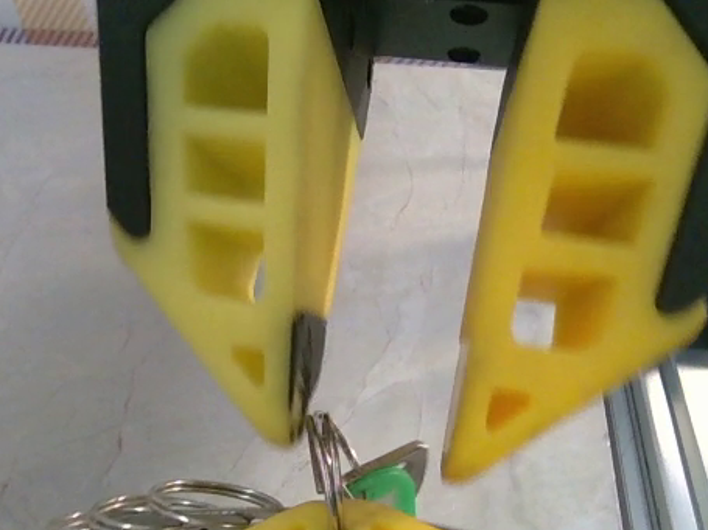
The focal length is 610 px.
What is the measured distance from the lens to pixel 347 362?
1.081ft

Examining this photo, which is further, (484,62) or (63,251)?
(63,251)

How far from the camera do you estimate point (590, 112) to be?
3.02 inches

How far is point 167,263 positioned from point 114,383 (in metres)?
0.268

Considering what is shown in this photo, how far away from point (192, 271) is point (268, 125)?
0.070 ft

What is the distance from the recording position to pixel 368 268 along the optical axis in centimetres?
38.8

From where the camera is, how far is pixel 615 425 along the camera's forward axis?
302mm

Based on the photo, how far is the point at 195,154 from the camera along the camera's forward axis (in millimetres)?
78

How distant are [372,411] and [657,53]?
259 mm

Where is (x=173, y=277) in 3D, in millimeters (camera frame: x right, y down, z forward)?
(-24, 2, 79)

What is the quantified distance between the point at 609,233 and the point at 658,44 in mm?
22

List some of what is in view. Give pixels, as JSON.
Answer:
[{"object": "green key", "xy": [383, 484]}]

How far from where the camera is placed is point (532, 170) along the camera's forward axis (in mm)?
69

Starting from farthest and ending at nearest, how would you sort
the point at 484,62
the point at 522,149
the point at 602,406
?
1. the point at 602,406
2. the point at 484,62
3. the point at 522,149

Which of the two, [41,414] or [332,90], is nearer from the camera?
[332,90]

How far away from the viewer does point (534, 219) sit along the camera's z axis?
70 mm

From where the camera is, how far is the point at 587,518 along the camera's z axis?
0.865 ft

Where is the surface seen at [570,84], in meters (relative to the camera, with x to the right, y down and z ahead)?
(0.024, -0.020, 0.071)
